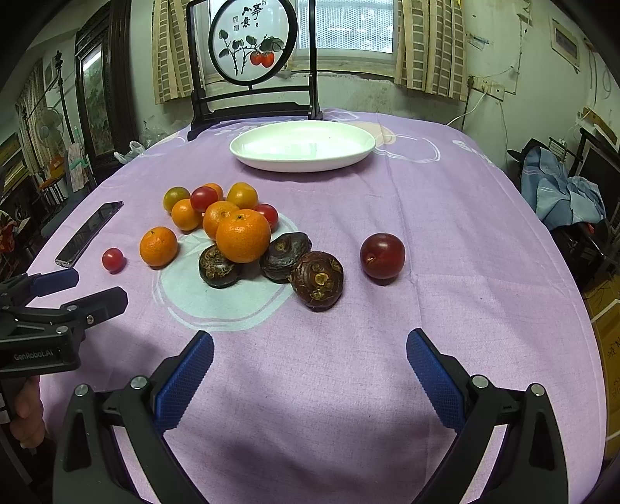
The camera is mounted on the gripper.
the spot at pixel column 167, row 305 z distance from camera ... 18.4 centimetres.
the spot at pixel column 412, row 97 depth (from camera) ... 87.0 centimetres.
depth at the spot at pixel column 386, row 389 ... 13.6 centimetres.
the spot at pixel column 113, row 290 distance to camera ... 11.3 centimetres.
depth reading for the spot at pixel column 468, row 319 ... 16.3 centimetres.
